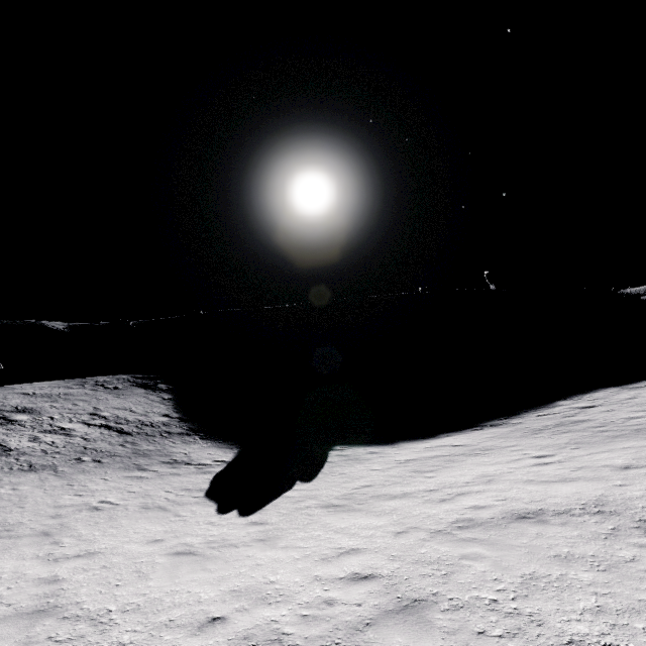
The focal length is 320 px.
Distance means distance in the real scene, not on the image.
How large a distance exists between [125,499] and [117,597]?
6.30 m

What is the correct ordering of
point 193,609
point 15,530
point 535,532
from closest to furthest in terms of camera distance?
point 193,609, point 535,532, point 15,530

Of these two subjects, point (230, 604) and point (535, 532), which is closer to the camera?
point (230, 604)

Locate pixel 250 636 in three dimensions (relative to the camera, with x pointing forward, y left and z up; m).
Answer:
(4.26, 0.95, -4.13)

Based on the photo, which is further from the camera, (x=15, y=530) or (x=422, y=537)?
(x=15, y=530)

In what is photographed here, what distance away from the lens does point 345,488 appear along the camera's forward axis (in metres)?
11.3

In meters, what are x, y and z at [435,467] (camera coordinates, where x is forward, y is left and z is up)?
(12.27, -4.27, -5.50)

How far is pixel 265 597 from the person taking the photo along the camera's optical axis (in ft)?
17.1

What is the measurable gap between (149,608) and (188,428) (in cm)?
1802

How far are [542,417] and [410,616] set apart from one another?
16640mm

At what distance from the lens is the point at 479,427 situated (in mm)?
17641

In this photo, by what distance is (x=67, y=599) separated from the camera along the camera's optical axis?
554cm

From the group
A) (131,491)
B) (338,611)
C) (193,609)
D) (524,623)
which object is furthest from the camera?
(131,491)

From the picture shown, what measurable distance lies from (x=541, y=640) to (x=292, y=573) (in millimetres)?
3902

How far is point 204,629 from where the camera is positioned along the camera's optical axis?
448 centimetres

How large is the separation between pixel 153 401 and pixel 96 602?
2491 centimetres

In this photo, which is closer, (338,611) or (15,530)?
(338,611)

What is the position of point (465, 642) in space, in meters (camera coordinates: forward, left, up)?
(3.79, -1.68, -3.75)

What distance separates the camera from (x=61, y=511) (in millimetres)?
9742

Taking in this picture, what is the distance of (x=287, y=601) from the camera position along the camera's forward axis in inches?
198

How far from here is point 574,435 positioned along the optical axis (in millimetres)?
13273

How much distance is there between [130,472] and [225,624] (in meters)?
12.1

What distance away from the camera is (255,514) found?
9.39 meters
